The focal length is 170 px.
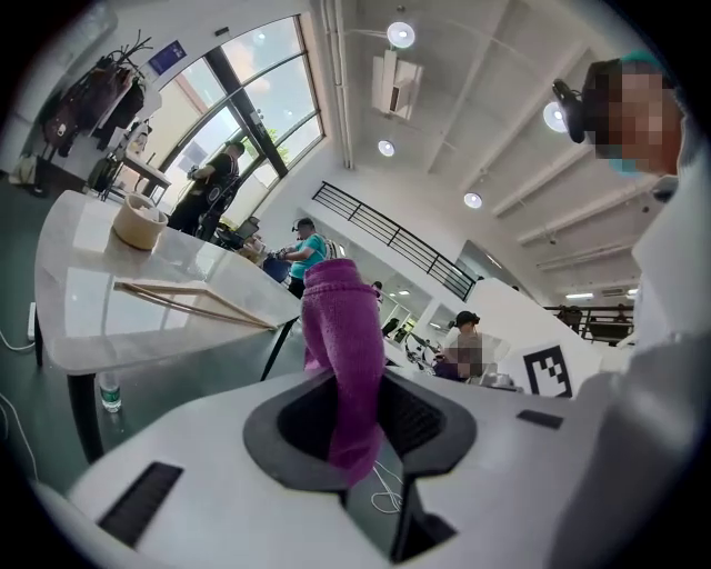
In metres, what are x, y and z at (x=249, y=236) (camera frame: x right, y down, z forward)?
(-2.281, -1.060, 3.230)

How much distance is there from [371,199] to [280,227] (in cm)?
318.3

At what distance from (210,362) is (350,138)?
6.180m

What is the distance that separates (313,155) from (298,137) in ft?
2.292

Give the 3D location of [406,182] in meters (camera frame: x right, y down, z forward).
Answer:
(1.885, -3.710, 5.391)

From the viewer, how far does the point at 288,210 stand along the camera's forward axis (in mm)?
4846

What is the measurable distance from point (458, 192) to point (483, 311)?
14.669 feet

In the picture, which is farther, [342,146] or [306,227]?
[342,146]

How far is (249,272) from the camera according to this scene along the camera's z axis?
2.991ft

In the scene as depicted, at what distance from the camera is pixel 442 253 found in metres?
5.175

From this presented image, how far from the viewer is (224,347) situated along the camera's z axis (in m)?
0.306

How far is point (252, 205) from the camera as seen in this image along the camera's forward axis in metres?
3.886

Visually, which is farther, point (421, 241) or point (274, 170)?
point (421, 241)

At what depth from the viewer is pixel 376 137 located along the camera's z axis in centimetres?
474.4

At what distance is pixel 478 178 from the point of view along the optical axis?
13.799ft

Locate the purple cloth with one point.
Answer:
(343,332)

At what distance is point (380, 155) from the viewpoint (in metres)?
5.439
